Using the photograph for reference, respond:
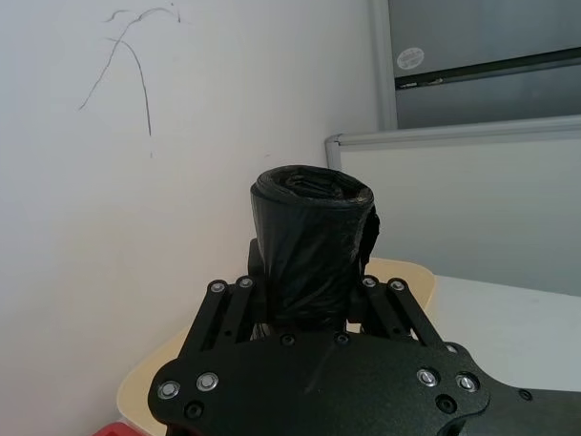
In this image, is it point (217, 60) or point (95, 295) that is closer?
point (95, 295)

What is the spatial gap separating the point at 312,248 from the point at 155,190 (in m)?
0.318

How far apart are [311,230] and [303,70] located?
0.551 meters

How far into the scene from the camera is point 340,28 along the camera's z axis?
73.8cm

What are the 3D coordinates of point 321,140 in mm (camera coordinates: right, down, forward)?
(58, -146, 713)

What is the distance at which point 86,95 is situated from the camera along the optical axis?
340mm

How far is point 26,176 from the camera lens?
31.4 centimetres

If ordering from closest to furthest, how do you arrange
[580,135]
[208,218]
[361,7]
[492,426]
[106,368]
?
[492,426] < [106,368] < [208,218] < [580,135] < [361,7]

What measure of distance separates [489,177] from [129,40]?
1.925 feet

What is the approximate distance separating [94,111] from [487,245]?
2.168 ft

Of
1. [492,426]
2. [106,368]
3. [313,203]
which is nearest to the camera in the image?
[492,426]

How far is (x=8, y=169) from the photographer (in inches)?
11.90

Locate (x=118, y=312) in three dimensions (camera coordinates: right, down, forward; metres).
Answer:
(-0.190, 0.104, 0.413)

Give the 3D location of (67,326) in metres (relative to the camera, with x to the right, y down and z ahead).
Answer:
(-0.221, 0.108, 0.370)

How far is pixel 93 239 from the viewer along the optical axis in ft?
1.225

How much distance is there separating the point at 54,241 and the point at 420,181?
59.1 cm

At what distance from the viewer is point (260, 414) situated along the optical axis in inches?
3.93

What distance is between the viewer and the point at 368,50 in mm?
877

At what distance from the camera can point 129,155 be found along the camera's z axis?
15.18 inches

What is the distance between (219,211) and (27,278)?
0.767 ft

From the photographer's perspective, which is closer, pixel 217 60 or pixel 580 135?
pixel 217 60

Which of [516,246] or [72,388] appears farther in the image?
[516,246]

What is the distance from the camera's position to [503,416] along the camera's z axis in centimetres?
10.2
